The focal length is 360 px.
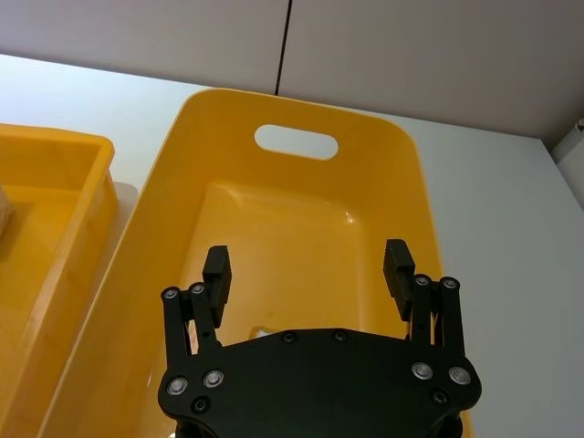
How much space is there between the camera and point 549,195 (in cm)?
46.9

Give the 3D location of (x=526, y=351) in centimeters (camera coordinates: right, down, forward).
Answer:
(21.6, 12.4, 32.9)

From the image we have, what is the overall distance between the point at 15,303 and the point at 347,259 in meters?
0.28

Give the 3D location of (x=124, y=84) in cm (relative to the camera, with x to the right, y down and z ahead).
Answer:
(-22.3, -17.6, 46.8)

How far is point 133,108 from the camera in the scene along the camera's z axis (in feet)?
1.46

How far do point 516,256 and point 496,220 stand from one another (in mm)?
50

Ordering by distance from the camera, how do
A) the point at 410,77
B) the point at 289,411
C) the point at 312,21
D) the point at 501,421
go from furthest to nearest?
the point at 410,77
the point at 312,21
the point at 501,421
the point at 289,411

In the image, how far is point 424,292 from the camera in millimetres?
148

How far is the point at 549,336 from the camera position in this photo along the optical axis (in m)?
0.34

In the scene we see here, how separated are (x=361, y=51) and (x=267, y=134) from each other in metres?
0.16

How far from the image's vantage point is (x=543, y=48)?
17.07 inches

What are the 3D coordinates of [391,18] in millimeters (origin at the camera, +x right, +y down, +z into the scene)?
(115, -236, 421)

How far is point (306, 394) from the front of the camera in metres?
0.10

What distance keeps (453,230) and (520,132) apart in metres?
0.25

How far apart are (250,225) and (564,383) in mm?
318

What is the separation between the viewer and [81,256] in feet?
0.89

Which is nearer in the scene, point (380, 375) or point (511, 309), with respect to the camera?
point (380, 375)

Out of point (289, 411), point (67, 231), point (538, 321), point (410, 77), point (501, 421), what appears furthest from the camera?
point (410, 77)

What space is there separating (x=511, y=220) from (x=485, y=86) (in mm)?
188

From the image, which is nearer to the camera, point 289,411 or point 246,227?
point 289,411

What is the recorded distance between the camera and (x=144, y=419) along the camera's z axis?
0.808 feet

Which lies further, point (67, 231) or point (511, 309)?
point (511, 309)

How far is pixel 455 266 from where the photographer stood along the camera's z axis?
375mm
